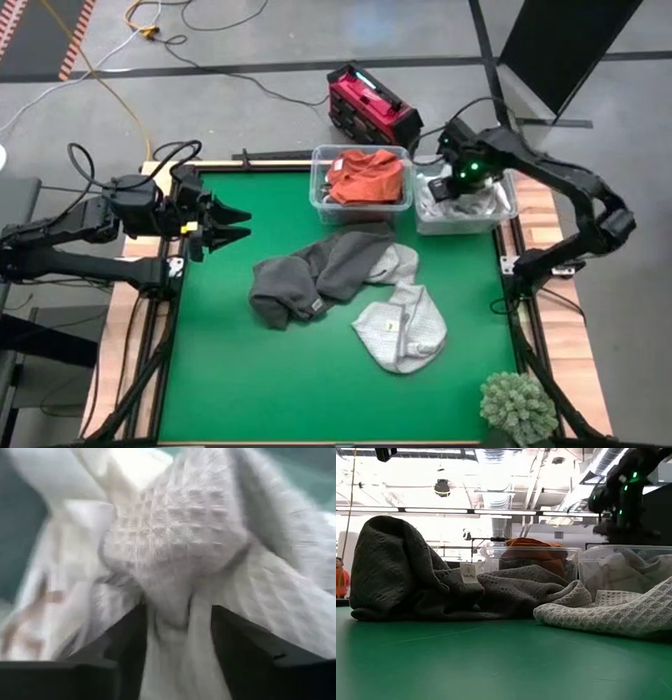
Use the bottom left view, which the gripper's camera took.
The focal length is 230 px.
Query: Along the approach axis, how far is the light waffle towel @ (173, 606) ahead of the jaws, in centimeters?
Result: That'd be 0.5 cm.
